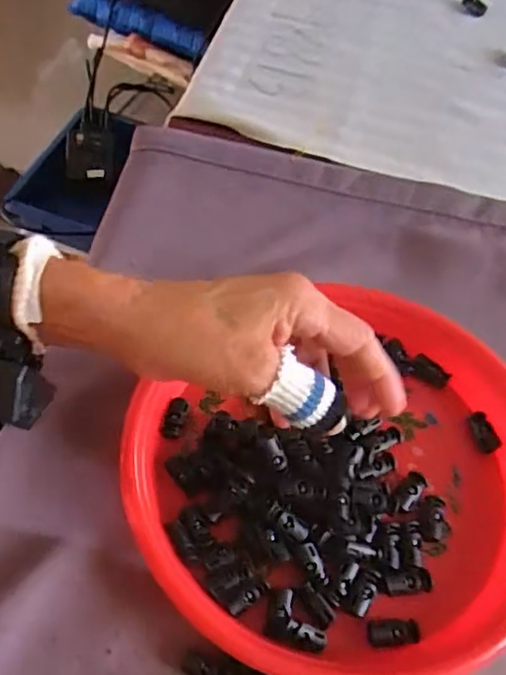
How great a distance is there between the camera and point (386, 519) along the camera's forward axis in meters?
0.348

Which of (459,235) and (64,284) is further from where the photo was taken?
(459,235)

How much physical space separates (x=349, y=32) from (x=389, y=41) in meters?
0.042

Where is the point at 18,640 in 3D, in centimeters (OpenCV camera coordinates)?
(-13.1, 17.0, 29.2)

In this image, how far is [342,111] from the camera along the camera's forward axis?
597 mm

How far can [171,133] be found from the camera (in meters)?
0.549

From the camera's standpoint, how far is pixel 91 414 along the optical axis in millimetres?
382

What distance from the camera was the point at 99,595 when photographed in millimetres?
312

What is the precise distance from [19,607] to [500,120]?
0.576m

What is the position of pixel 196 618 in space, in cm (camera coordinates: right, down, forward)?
(-3.0, 15.1, 29.2)

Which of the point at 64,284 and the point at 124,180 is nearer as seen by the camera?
the point at 64,284

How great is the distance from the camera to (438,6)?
2.272ft

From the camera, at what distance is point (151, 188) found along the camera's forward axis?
53.4cm

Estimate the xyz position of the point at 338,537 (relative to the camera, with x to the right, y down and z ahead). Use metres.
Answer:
(0.049, 0.116, 0.332)

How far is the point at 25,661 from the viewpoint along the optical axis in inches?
11.31

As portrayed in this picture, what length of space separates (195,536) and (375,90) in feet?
1.550

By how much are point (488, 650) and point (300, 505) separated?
0.119 meters

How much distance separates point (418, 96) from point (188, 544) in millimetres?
483

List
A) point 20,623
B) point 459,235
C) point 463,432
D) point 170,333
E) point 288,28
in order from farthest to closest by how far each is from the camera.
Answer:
point 288,28 → point 459,235 → point 463,432 → point 20,623 → point 170,333

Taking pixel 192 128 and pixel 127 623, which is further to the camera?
pixel 192 128

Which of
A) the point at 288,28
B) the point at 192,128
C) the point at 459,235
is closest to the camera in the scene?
the point at 459,235

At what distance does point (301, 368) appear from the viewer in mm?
268

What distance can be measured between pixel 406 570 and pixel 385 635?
0.128ft
